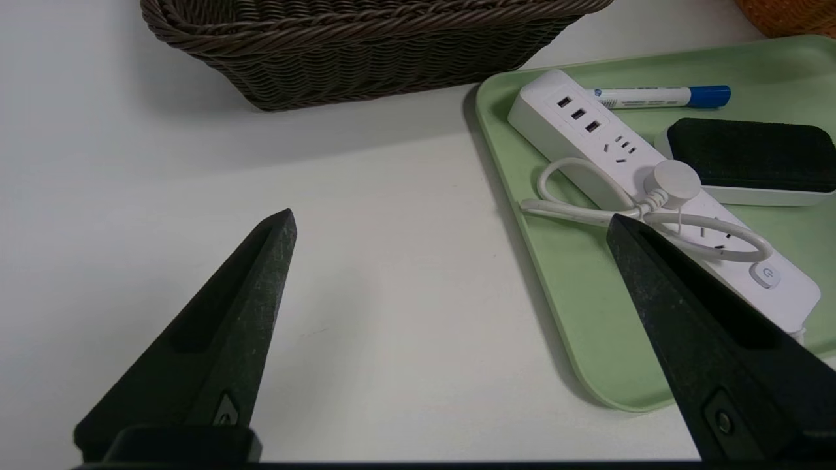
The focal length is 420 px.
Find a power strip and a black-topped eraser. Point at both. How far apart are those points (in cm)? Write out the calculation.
Power strip: at (567, 125), depth ≈ 30.1 cm
Black-topped eraser: at (761, 162), depth ≈ 29.8 cm
Gap in the image plane ≈ 14.2 cm
Depth gap = 30.1 - 29.8 = 0.3 cm
Straight-line distance = sqrt(gap in the image plane^2 + depth gap^2) = sqrt(14.2^2 + 0.3^2) = 14.2 cm
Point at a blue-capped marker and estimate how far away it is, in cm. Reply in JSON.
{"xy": [695, 96], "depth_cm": 34.7}
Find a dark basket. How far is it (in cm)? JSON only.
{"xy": [305, 53], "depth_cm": 25.0}
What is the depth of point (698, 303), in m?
0.086
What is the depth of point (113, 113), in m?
0.313
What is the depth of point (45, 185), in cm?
28.4
